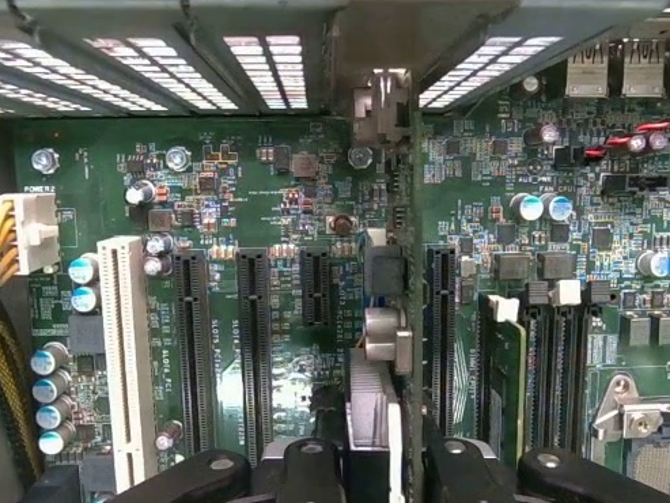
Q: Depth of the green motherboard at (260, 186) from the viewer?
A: approximately 18 centimeters
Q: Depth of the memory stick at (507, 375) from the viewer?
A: approximately 16 centimeters
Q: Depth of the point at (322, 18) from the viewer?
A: approximately 7 centimeters
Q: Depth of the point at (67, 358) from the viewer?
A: approximately 18 centimeters
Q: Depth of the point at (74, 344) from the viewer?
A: approximately 18 centimeters
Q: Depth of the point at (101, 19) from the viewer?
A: approximately 7 centimeters
